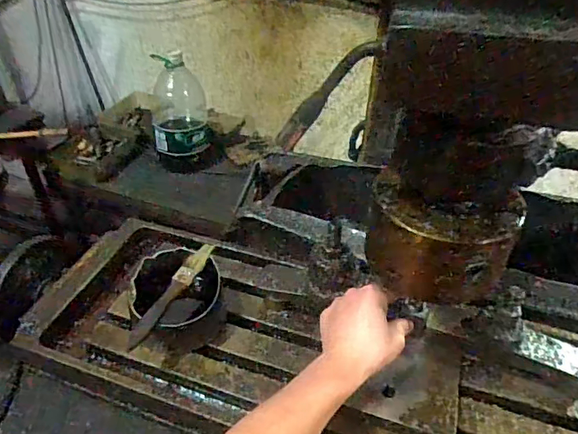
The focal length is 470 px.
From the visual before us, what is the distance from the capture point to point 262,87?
5.836 ft

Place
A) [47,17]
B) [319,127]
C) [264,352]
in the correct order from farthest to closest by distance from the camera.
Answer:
[47,17]
[319,127]
[264,352]

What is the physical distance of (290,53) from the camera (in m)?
1.657

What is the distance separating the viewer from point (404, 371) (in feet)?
1.618

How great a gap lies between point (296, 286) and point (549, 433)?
28.6 centimetres

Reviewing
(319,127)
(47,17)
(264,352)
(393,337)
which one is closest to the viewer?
(393,337)

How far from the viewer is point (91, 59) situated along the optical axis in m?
2.164

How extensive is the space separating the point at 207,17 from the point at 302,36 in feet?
1.329

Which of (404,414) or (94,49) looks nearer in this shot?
(404,414)

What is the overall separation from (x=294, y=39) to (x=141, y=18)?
659 millimetres

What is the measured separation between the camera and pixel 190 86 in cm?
150.5

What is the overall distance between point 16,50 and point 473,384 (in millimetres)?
2277

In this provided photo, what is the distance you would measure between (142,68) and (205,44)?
0.474 metres

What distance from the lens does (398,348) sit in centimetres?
45.3

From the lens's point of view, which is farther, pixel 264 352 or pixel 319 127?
pixel 319 127

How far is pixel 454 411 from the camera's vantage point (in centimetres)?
45.6

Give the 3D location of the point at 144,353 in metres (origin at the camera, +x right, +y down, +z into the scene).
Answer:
(-0.157, 0.148, 0.506)

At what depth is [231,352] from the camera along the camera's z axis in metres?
0.525

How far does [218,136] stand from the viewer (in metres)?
1.617

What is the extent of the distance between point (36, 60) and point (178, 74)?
104.5 cm

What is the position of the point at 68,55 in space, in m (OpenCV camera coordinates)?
(-1.015, -0.746, 2.136)

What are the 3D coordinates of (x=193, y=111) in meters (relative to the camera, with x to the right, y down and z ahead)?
(-0.315, -0.346, 1.543)

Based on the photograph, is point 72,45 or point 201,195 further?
point 72,45
